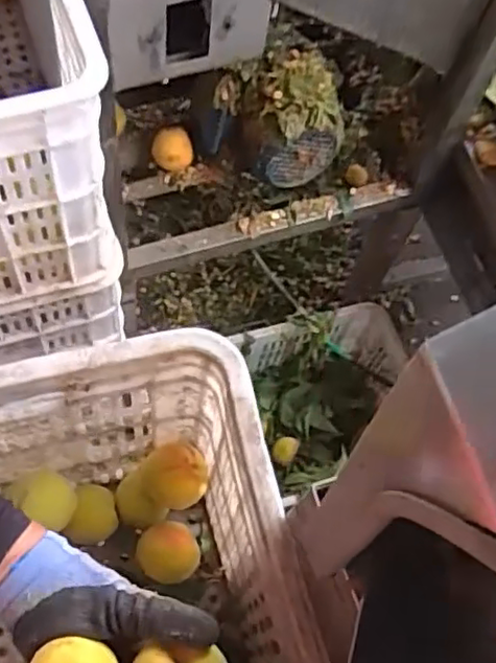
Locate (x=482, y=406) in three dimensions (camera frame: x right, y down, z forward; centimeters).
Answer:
(5.6, 2.0, 16.6)

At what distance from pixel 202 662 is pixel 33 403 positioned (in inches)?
9.48

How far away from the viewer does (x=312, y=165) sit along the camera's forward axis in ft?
4.100

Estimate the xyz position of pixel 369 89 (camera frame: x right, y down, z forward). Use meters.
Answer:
(0.218, -0.437, 1.413)

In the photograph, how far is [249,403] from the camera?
46.4cm

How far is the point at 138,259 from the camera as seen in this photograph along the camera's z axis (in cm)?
118.1

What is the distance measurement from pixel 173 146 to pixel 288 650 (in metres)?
1.015

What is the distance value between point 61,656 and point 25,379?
7.69 inches

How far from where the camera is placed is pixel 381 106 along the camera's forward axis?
1343 mm

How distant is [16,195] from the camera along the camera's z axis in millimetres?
656

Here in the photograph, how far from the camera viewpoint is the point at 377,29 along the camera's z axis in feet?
3.256

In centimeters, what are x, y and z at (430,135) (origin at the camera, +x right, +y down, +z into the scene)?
(31.2, -32.4, 130.5)

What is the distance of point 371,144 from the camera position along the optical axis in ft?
4.581

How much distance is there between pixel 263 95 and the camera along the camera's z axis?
1.148m

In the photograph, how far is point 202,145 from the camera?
127.2cm
